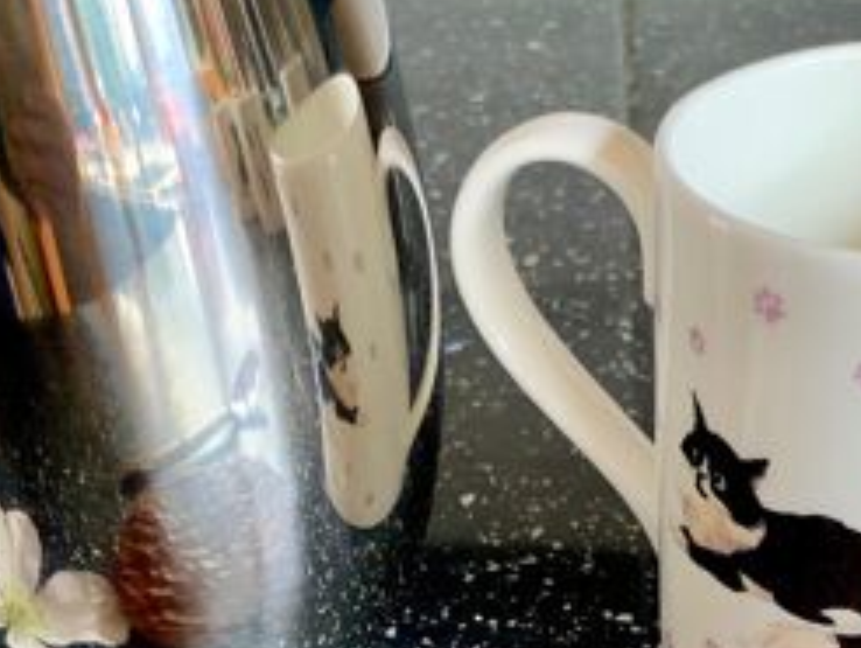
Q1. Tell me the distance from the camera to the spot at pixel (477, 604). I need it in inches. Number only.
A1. 17.0

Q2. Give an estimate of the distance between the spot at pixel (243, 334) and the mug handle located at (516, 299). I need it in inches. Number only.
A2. 2.1

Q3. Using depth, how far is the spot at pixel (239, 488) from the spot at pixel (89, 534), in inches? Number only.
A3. 0.8

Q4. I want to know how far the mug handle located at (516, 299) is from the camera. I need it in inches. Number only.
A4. 15.7

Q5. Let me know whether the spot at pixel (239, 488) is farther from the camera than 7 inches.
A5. Yes

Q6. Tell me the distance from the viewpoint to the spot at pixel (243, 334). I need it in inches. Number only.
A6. 14.1

